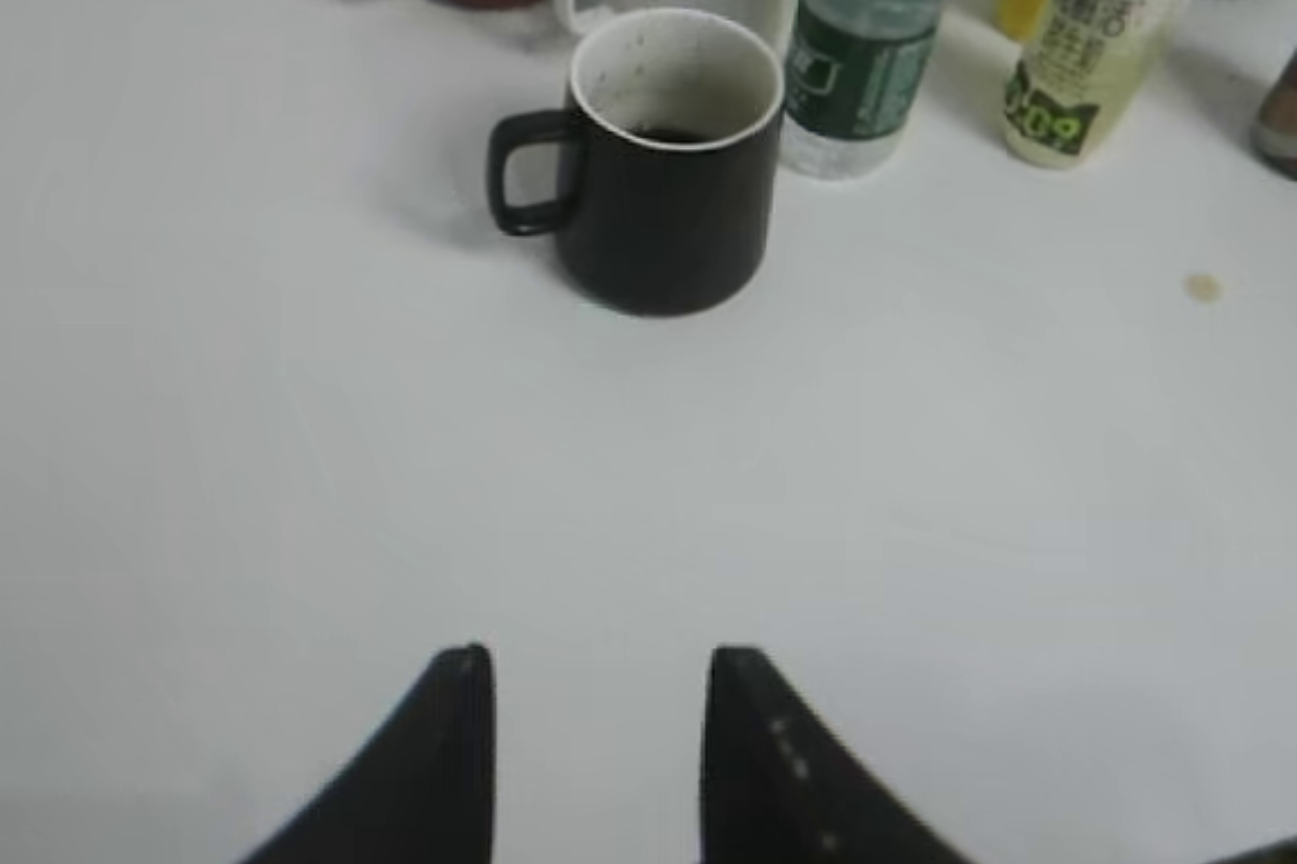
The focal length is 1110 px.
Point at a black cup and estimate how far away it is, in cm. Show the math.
Location: (667, 162)
Opposite edges: (613, 309), (649, 7)
Size in pixels = √((649 − 613)² + (309 − 7)²) = 304 px
Real size ≈ 11.7 cm
Depth = focal length × real size / size in pixels = 1110 × 11.7 / 304 = 42.7 cm
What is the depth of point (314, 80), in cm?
53.6
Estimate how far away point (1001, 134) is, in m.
0.526
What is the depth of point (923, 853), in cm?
7.9
